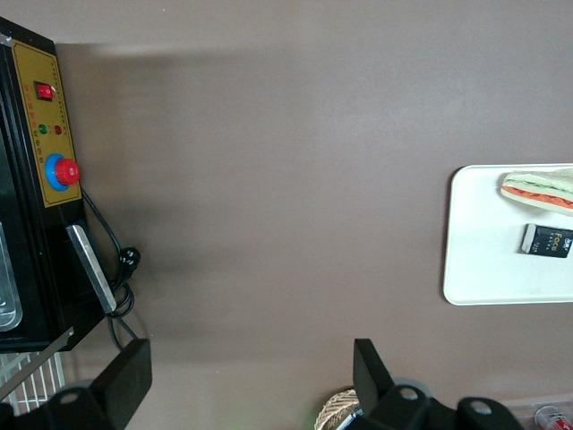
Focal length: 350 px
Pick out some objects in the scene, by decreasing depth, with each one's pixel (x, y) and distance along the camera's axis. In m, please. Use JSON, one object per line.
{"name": "wicker basket", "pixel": [340, 409], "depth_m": 0.636}
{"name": "white wire rack", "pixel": [28, 381], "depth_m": 0.617}
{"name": "white tray", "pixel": [485, 263], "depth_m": 0.611}
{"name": "black and white eraser", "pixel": [537, 240], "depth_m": 0.570}
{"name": "sandwich", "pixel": [552, 191], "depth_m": 0.511}

